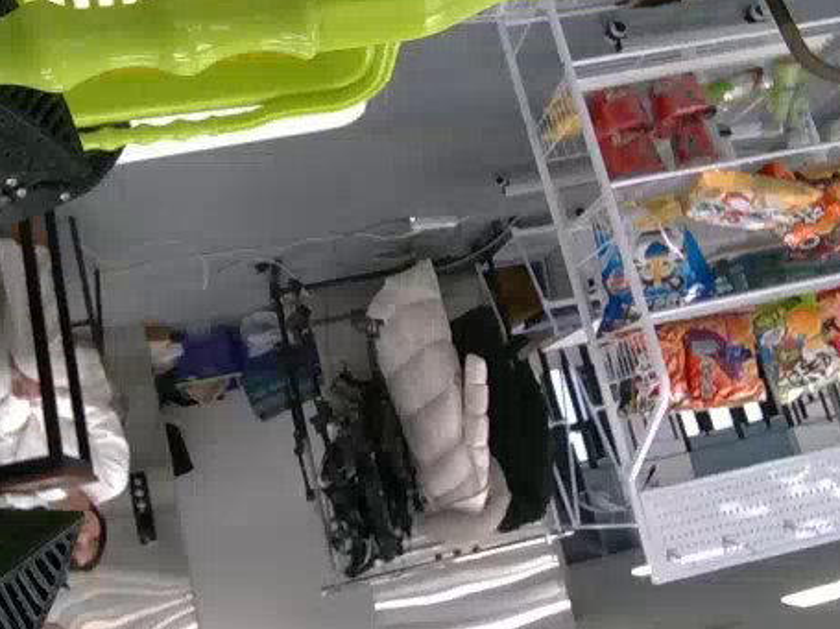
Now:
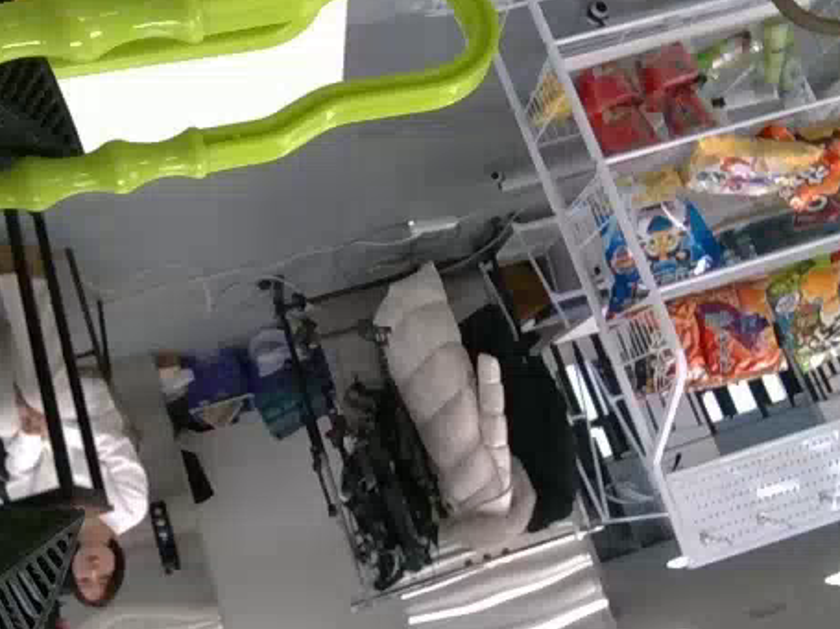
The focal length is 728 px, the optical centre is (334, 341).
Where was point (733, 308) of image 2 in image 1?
[720, 338]
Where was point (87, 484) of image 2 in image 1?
[74, 454]
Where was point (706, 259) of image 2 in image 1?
[698, 286]
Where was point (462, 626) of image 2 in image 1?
[427, 616]
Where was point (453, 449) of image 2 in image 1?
[434, 445]
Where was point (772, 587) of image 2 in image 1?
[731, 602]
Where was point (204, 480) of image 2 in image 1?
[185, 453]
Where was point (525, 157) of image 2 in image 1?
[531, 166]
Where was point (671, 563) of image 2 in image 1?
[635, 570]
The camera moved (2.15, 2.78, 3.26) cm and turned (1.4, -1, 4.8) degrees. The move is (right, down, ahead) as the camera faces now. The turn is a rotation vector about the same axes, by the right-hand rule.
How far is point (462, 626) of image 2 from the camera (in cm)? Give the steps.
In image 1: (427, 616)
Lens distortion: small
Corrected for the turn = (427, 616) rotated by (-1.4, 1, -4.8) degrees = (465, 628)
Disparity in x = 465 - 462 = 3 px, too small to triangulate
Depth ≈ 360.6 cm
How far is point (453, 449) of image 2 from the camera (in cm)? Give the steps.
In image 1: (434, 445)
Lens distortion: small
Corrected for the turn = (434, 445) rotated by (-1.4, 1, -4.8) degrees = (457, 454)
Disparity in y = 454 - 449 = 5 px, too small to triangulate
Depth ≈ 334.7 cm
